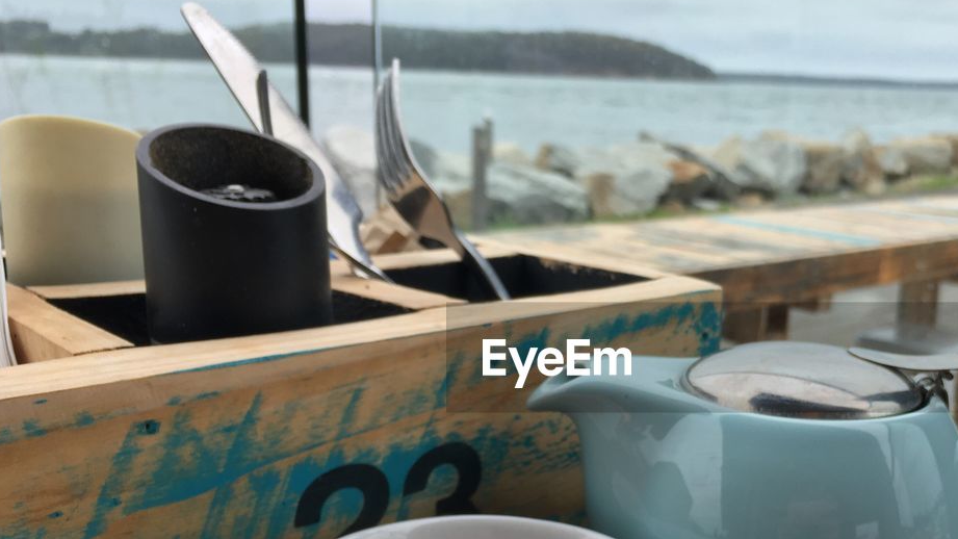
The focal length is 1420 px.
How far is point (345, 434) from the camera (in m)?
0.47
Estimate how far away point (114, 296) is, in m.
0.54
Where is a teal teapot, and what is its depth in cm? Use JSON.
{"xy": [811, 510], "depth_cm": 44.1}
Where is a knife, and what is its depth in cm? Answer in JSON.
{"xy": [283, 131], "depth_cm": 57.0}
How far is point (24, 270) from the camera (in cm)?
55.3
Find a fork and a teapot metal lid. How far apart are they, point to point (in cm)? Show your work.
Fork: at (418, 184), depth ≈ 60.9 cm
Teapot metal lid: at (813, 381), depth ≈ 47.2 cm
Offset in the image plane ≈ 17.3 cm
Depth offset = 60.9 - 47.2 = 13.7 cm
Total distance = sqrt(offset in the image plane^2 + depth offset^2) = sqrt(17.3^2 + 13.7^2) = 22.1 cm
